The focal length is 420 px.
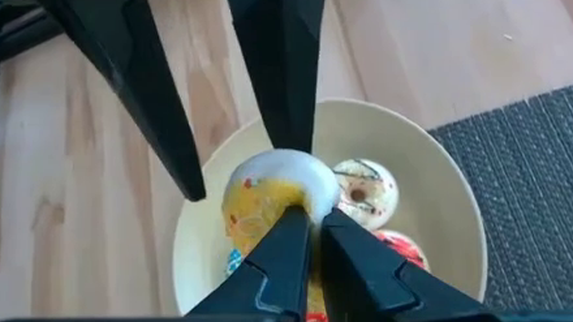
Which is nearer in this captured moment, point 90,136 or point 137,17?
point 137,17

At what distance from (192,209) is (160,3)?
227 millimetres

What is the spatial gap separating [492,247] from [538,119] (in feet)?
0.284

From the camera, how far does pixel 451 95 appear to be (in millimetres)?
291

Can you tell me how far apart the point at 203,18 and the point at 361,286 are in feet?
1.192

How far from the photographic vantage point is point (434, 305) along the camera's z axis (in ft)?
0.202

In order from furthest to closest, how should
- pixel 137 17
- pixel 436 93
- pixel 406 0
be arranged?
1. pixel 406 0
2. pixel 436 93
3. pixel 137 17

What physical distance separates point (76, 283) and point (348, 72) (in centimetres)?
27.6

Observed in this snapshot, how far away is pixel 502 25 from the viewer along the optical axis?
0.295m

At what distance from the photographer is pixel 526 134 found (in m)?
0.267

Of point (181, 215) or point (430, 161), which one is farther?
point (181, 215)

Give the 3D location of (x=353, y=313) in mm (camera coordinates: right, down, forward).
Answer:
(12, 28, 78)

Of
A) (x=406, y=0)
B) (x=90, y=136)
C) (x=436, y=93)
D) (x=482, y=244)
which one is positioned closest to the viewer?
(x=482, y=244)

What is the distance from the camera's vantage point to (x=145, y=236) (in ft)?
1.101

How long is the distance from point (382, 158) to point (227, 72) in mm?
157

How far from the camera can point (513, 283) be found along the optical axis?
0.799 ft

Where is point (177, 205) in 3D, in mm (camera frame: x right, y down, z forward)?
(-86, 35, 335)

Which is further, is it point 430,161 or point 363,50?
point 363,50

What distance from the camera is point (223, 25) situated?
38.0 cm

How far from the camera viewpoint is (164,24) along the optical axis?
0.405 m

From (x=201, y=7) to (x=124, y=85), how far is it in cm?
32.8

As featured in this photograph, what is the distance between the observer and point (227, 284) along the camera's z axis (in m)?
0.067

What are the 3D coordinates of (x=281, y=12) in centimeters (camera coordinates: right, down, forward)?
(-0.1, -3.8, 10.9)
